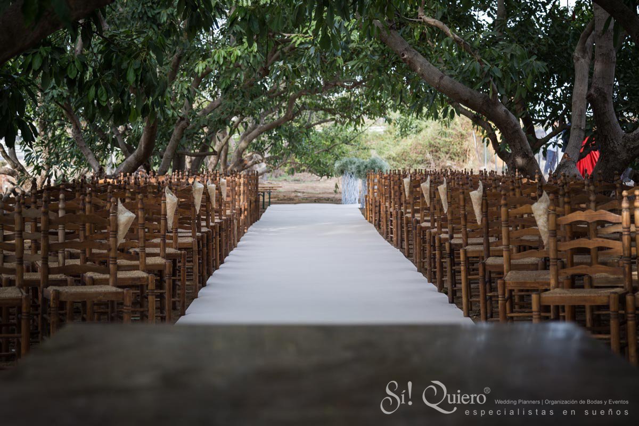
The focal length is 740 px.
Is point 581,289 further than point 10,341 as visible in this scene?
No

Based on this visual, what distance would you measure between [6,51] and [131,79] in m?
1.53

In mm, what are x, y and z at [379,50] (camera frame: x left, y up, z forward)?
(-1058, 2872, 13008)

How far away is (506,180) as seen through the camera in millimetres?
10203

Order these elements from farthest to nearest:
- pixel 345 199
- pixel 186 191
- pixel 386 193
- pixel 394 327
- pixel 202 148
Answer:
pixel 345 199
pixel 202 148
pixel 386 193
pixel 186 191
pixel 394 327

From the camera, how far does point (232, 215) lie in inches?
456

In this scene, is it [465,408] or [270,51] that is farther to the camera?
[270,51]

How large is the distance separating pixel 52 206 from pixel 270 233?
29.5ft

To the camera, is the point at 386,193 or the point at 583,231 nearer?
the point at 583,231

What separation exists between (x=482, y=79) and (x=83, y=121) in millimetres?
11902

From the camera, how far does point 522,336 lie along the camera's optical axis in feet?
5.22

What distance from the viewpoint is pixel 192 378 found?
129 centimetres

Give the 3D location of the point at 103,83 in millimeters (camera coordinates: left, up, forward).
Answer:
(1711, 1021, 5824)

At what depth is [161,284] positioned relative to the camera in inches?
237

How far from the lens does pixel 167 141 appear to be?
679 inches

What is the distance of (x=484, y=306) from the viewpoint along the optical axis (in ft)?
18.2

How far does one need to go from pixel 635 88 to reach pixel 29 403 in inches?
520

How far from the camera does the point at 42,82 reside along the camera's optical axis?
18.9ft

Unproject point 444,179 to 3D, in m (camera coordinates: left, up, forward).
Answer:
(-1.29, 0.34, 7.59)

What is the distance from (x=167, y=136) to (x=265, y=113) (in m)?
5.61

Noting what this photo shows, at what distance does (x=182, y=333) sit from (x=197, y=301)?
557 cm

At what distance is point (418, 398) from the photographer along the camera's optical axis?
1.22 m

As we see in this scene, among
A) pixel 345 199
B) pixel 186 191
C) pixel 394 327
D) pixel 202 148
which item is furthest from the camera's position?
pixel 345 199
